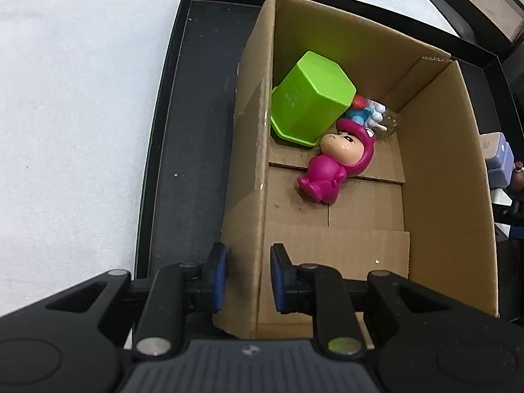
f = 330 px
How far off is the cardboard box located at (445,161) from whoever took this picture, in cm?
19.7 cm
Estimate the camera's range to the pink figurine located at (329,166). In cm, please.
21.2 cm
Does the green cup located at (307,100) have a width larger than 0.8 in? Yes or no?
Yes
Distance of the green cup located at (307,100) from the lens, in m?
0.201 m
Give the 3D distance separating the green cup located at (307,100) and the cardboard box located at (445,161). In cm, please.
10.6 cm
